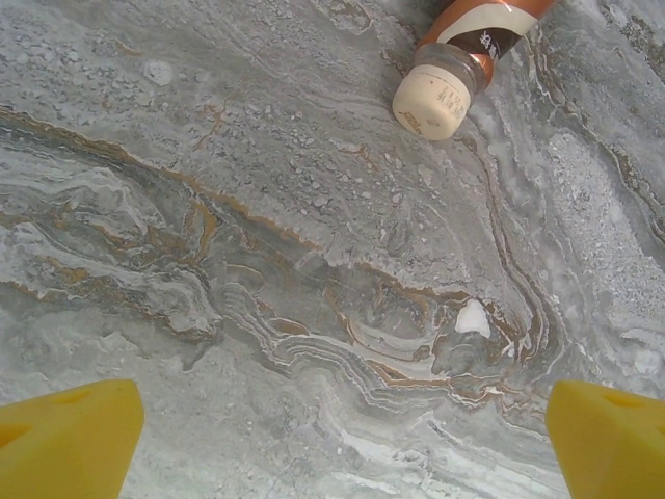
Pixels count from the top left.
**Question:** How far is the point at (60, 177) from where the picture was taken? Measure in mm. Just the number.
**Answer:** 145

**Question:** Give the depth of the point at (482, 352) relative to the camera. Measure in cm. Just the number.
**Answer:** 20.3

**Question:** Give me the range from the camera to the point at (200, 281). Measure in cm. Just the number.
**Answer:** 15.9

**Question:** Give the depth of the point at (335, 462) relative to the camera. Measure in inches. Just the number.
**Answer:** 6.7

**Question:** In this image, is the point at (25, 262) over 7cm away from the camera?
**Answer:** Yes.

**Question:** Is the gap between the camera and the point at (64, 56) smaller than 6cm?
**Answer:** No.

